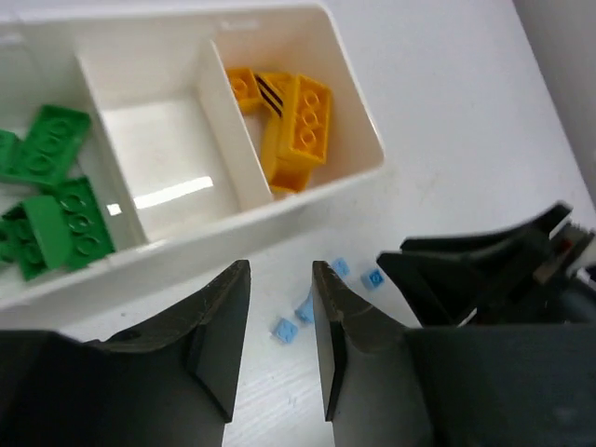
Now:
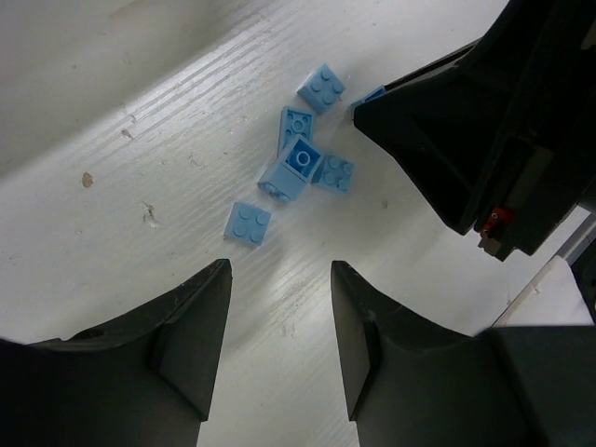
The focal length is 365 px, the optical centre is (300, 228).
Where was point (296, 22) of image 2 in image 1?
[331, 233]
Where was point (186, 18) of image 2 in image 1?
[280, 224]
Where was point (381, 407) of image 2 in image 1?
on the gripper
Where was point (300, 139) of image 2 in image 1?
hidden
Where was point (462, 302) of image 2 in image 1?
hidden
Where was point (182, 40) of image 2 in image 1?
[276, 233]
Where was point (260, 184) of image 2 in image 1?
[296, 311]
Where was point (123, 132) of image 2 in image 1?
hidden
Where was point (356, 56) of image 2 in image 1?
[359, 253]
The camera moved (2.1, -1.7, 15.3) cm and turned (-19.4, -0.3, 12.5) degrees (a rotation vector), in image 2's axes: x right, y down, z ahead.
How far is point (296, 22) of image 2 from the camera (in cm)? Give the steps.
Match in image 1: (331, 233)
Lens distortion: small
Without the rotation = (331, 233) rotated by (19.4, 0.3, -12.5) degrees = (321, 98)
Parallax in y = 98 − 22 = 76 px
Pixels from centre = 98 − 228 = -130 px
Depth = (focal length × move down − pixels from centre × move ahead) ÷ parallax = (365 × (-1.7) − (-130) × 15.3) ÷ 76 = (-620.5 − (-1989)) ÷ 76 = 1368.5 ÷ 76 = 18.0 cm
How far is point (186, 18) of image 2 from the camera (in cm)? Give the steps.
Match in image 1: (280, 224)
Lens distortion: small
Without the rotation = (280, 224) rotated by (19.4, 0.3, -12.5) degrees = (266, 101)
Parallax in y = 101 − 18 = 83 px
Pixels from centre = 101 − 228 = -127 px
Depth = (focal length × move down − pixels from centre × move ahead) ÷ parallax = (365 × (-1.7) − (-127) × 15.3) ÷ 83 = (-620.5 − (-1943.1)) ÷ 83 = 1322.6 ÷ 83 = 15.9 cm
